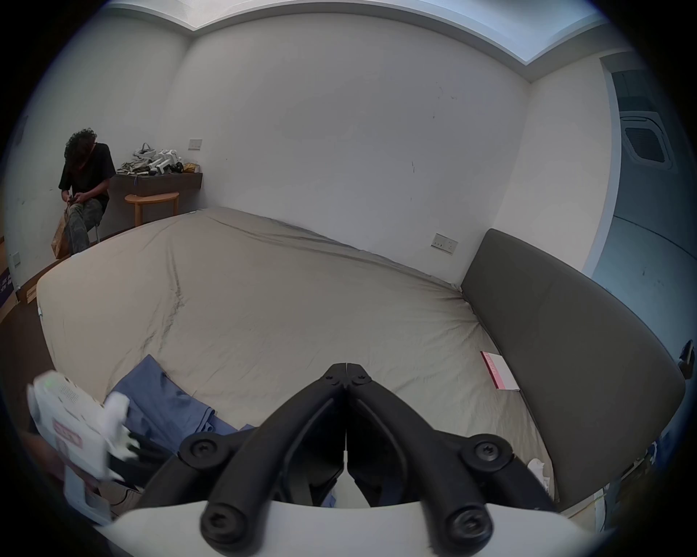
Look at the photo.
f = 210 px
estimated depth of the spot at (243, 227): 113 centimeters
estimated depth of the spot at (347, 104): 102 centimeters
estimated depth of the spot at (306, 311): 67 centimeters
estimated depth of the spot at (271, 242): 107 centimeters
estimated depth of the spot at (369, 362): 55 centimeters
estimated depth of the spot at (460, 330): 86 centimeters
